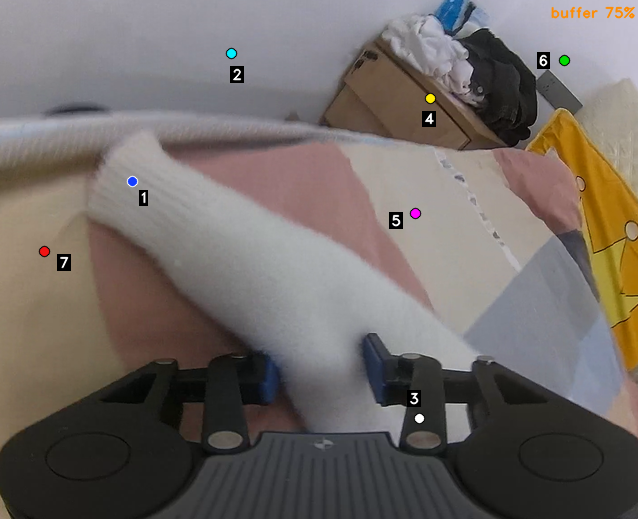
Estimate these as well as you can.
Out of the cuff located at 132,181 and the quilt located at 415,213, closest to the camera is the cuff.
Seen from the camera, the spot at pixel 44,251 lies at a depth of 11.7 centimeters.
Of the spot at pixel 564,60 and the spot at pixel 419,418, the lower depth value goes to the spot at pixel 419,418.
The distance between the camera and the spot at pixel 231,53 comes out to 69.5 centimeters.
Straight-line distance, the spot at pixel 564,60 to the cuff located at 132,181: 124.1 centimeters.
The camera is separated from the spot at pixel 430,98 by 73.4 centimeters.
